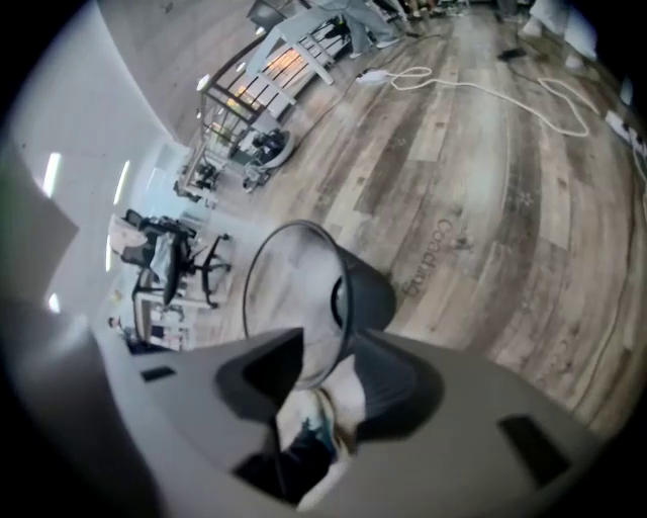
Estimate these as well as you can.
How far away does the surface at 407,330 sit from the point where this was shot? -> Roughly 30.4 cm from the viewpoint.
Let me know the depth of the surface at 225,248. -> Approximately 126.9 cm.
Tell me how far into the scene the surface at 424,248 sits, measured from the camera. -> Approximately 32.7 cm.
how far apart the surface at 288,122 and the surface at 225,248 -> It comes to 140.5 cm.
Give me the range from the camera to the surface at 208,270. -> 112.1 cm, roughly.
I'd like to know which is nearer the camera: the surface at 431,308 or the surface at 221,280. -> Looks like the surface at 431,308.
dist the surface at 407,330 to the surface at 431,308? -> About 7.4 cm.
